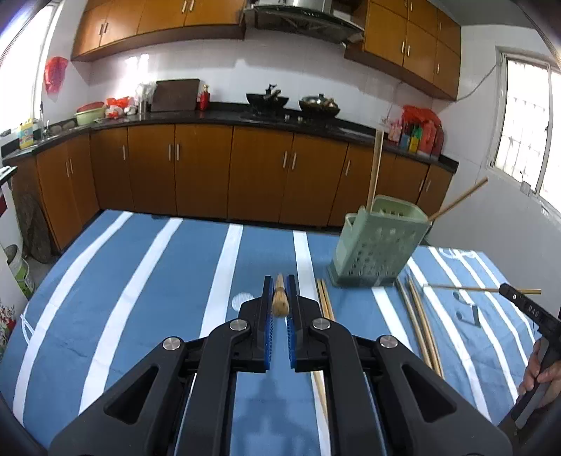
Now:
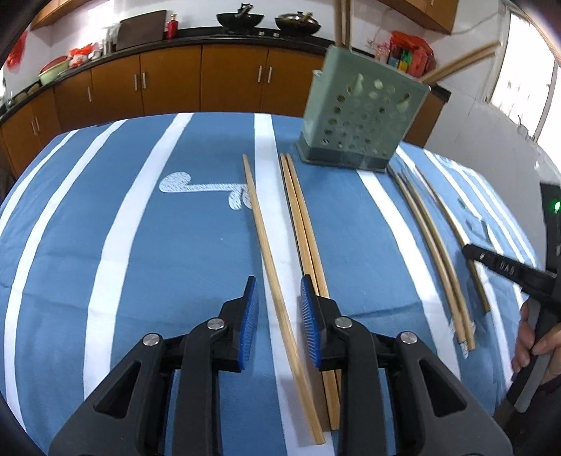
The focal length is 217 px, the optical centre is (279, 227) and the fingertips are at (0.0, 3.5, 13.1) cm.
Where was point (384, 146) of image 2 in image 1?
[393, 268]
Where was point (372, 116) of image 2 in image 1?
[386, 251]
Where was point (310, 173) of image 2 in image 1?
[338, 296]
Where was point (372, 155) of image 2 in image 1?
[384, 276]
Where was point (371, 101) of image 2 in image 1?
[386, 242]
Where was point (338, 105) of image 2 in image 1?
[362, 249]
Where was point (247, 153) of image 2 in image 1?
[292, 275]
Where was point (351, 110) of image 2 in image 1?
[371, 251]
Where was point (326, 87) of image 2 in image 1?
[355, 238]
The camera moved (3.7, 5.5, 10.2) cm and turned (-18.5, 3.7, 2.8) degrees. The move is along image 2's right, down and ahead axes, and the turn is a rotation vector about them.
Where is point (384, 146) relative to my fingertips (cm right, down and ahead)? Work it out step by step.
In image 1: (393, 268)
Lens distortion: too large to triangulate
Depth: about 23.9 cm
Right of the camera: about 13.2 cm
Down from the camera: about -10.4 cm
Offset = (right, down, depth) - fingertips = (13.2, -10.4, 23.9) - (0.0, 3.5, 13.1) = (13.2, -13.9, 10.8) cm
Would the fingertips close on that exact spot? no
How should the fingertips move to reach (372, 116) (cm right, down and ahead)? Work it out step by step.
In image 1: (386, 251)
Lens distortion: too large to triangulate
Depth: about 20.3 cm
Right of the camera: about 10.4 cm
Down from the camera: about -12.4 cm
Offset = (right, down, depth) - fingertips = (10.4, -12.4, 20.3) - (0.0, 3.5, 13.1) = (10.4, -15.9, 7.2) cm
Would the fingertips close on that exact spot? no
